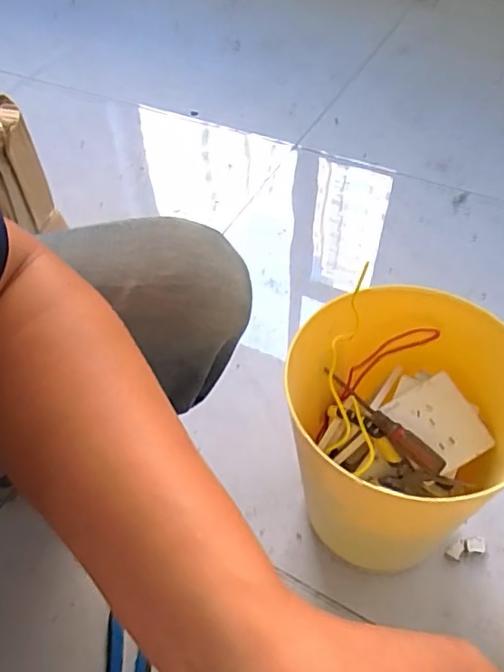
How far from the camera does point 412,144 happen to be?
1235 mm

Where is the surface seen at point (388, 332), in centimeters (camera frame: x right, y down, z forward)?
(14.4, -0.6, 61.2)

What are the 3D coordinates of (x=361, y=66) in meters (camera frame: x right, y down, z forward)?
(0.283, -0.705, 1.465)

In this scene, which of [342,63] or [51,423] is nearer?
[51,423]

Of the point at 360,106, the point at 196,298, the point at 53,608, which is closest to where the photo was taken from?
the point at 196,298

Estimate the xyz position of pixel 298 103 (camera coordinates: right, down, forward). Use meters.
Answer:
(0.115, -0.596, 1.427)

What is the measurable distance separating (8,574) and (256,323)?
0.503 metres

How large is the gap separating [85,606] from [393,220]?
848 mm

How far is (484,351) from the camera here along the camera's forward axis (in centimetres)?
58.5

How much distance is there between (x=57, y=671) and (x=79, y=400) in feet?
1.736

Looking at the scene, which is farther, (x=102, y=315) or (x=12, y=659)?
(x=12, y=659)

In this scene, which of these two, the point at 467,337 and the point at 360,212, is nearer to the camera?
the point at 467,337

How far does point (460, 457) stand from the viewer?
59.8 centimetres

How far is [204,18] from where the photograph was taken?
169.2 cm

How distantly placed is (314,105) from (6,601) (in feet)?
4.088

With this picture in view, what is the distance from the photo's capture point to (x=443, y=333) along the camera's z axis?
615 millimetres

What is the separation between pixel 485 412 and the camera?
607mm

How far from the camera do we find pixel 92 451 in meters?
0.249

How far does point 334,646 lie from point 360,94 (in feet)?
4.676

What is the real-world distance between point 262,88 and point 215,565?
1448 millimetres

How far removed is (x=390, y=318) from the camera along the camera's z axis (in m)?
0.606

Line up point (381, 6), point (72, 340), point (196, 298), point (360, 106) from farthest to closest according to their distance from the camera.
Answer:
point (381, 6)
point (360, 106)
point (196, 298)
point (72, 340)

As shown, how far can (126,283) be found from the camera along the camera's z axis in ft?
1.390
